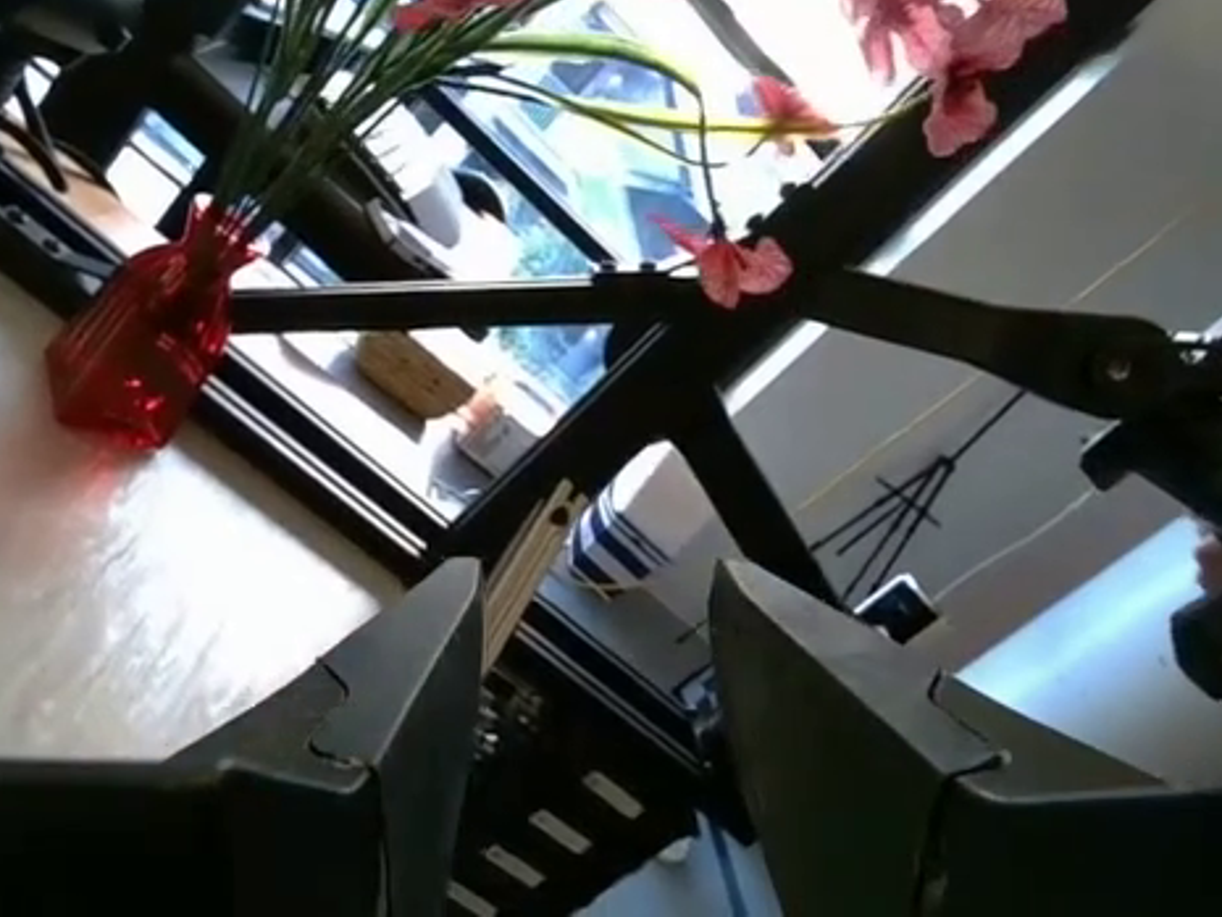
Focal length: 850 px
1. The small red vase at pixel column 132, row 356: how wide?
around 2.2 in
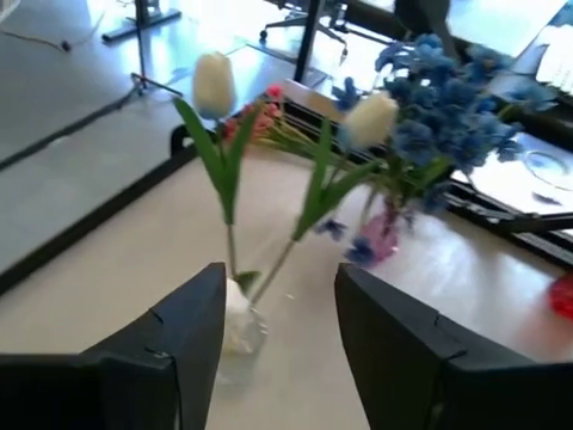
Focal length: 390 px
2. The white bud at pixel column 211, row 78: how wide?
around 1.2 in
